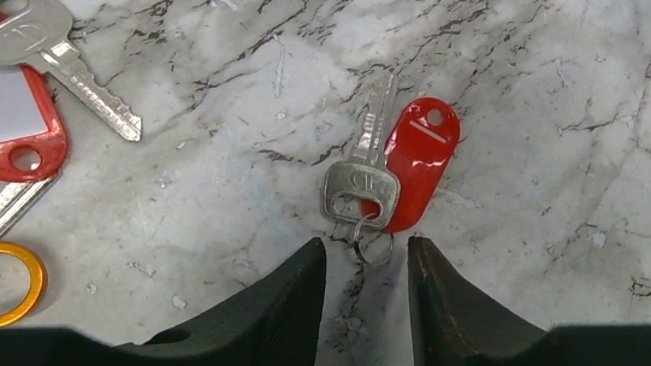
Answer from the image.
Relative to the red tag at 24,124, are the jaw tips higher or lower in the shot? lower
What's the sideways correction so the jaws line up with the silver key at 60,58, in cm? left: 8.4 centimeters
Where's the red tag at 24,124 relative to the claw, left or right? left
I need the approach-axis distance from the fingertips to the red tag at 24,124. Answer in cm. 1.5 centimeters
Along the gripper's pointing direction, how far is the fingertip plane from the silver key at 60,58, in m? 0.031 meters
